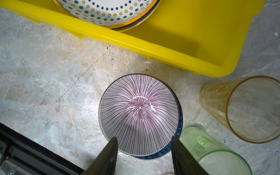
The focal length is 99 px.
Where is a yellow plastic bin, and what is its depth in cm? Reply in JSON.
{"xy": [136, 44], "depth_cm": 12.1}
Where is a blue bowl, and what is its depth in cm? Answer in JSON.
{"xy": [151, 156], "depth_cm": 14.4}
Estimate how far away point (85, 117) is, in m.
0.231
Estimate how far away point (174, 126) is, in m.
0.142
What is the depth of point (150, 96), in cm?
17.7
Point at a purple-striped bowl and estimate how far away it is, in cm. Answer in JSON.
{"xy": [139, 112], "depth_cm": 18.4}
